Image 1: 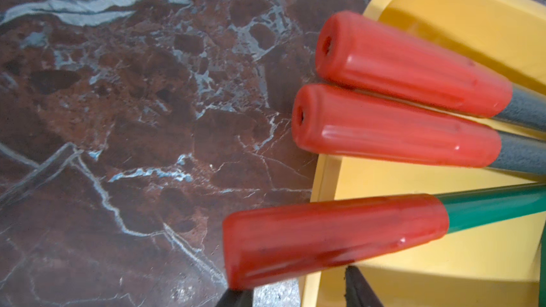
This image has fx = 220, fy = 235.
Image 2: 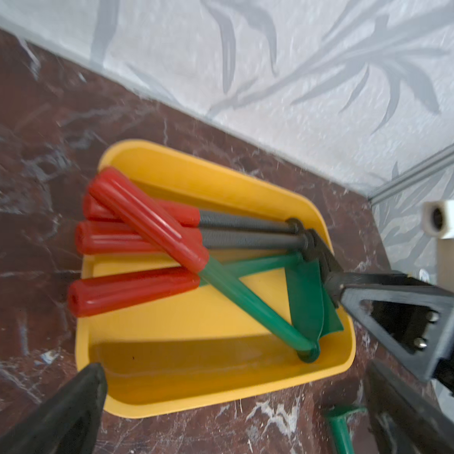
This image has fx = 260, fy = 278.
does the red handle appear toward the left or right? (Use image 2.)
left
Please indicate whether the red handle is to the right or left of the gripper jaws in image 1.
right
